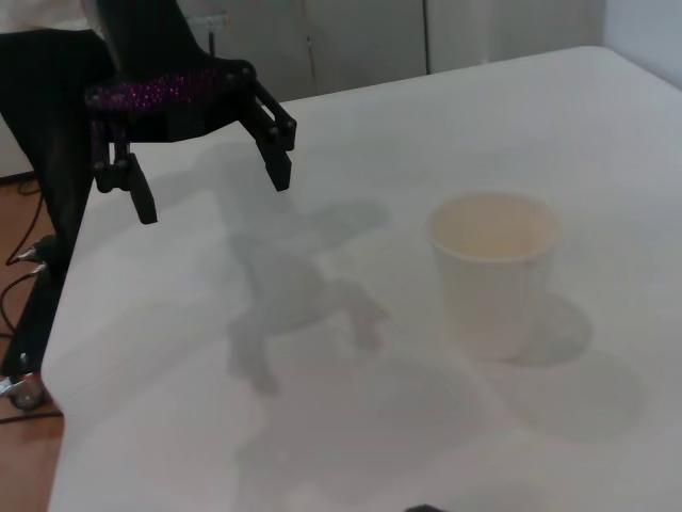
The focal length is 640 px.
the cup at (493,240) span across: 6.2 centimetres
